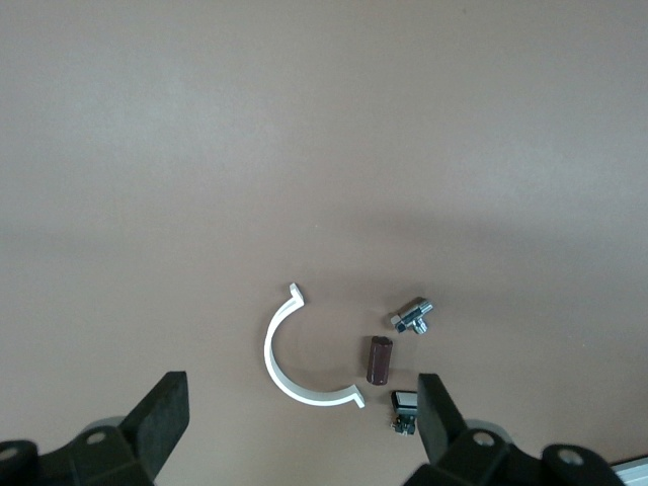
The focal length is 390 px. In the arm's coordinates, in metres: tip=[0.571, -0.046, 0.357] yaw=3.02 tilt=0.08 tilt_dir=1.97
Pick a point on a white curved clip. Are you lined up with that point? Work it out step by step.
White curved clip: pixel (320, 399)
Going straight down, the gripper lands at: (307, 250)
Error right in the image ≈ 0.013 m
Error up in the image ≈ -0.211 m
Image right, in the arm's axes = (cos(yaw), sin(yaw)) = (cos(3.02), sin(3.02)) = (-0.993, 0.121)
Image up, in the arm's axes = (-sin(yaw), cos(yaw)) = (-0.121, -0.993)
Move = error right × image right + error up × image up = 0.013 × (-0.993, 0.121) + (-0.211) × (-0.121, -0.993) = (0.013, 0.211) m
Target = tip + move = (0.571, -0.046) + (0.013, 0.211) = (0.584, 0.165) m
Distance to move = √(0.013² + 0.211²) = 0.211 m
Lined up (within 0.02 m)? 0.211 ≥ 0.02, so no
